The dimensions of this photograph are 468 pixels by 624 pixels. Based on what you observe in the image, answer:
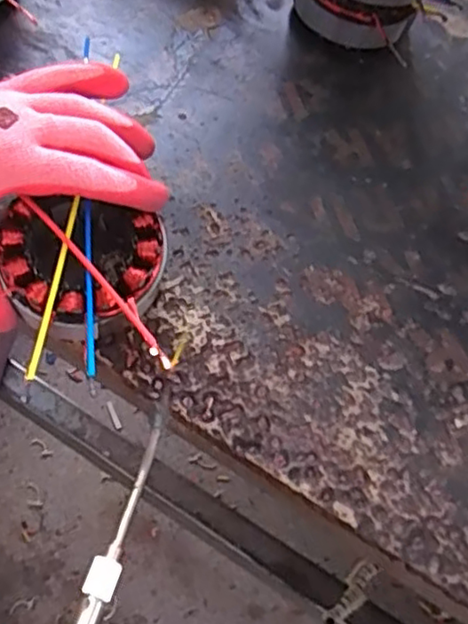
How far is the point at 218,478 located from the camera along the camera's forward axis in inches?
34.18

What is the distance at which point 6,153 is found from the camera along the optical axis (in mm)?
282

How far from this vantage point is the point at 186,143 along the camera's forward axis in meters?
0.40

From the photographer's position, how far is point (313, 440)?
339mm

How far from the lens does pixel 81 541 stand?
827 millimetres

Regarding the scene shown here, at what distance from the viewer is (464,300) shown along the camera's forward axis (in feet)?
1.26

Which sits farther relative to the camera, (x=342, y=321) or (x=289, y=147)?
(x=289, y=147)

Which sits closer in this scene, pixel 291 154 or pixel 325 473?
pixel 325 473

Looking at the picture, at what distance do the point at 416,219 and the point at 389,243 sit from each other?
0.087 ft

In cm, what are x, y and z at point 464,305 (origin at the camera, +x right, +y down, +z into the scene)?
(12.9, -0.6, 38.3)

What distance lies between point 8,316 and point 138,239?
0.08m

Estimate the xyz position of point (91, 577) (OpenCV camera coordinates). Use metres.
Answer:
(-0.058, 0.104, 0.270)

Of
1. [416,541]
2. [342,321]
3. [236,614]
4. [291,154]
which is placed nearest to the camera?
[416,541]

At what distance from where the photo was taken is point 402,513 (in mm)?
333

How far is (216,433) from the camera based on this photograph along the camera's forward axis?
0.33 m

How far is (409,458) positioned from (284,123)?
0.698 ft

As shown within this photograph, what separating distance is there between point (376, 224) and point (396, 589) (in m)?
0.61

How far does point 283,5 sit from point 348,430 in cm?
30.9

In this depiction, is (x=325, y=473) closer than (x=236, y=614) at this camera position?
Yes

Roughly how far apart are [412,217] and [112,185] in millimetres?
193

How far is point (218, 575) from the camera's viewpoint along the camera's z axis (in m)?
0.83

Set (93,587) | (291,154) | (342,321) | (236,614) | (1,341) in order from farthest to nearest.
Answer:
(236,614) > (1,341) > (291,154) > (342,321) > (93,587)

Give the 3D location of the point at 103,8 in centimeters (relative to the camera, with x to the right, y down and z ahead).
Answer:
(-9.3, -21.7, 42.5)
